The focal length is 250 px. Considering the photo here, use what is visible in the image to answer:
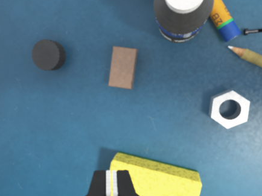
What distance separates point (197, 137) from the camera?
0.330m

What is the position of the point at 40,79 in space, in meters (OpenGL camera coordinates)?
(-0.130, 0.027, -0.355)

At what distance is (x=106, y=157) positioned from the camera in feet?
1.155

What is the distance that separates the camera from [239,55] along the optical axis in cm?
30.5

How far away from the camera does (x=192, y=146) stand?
1.090ft

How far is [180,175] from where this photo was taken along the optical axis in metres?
0.306

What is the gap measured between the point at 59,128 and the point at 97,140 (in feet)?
0.190

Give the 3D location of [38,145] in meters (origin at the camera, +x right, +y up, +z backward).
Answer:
(-0.139, -0.071, -0.367)

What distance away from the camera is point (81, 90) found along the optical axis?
34.7 cm

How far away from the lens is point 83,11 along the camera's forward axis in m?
0.335

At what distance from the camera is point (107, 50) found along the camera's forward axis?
0.336m

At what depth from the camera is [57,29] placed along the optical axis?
0.343 metres

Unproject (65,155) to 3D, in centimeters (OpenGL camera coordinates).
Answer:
(-9.7, -8.4, -36.2)
